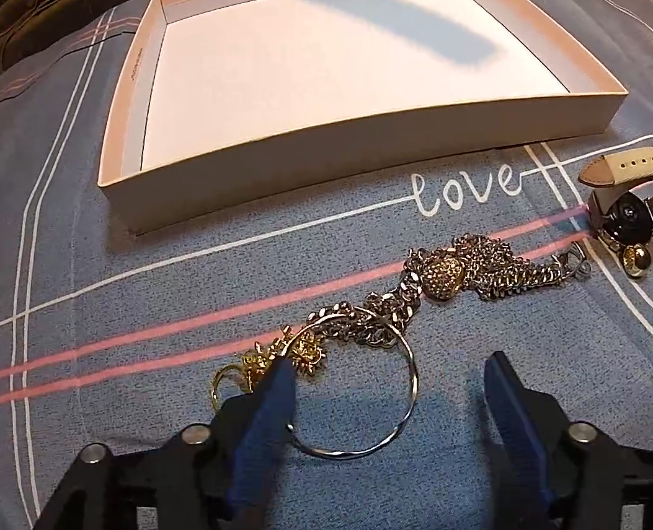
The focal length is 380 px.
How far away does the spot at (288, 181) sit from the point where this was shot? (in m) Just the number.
0.171
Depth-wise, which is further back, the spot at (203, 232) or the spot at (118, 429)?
spot at (203, 232)
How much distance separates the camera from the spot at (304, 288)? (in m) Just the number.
0.152
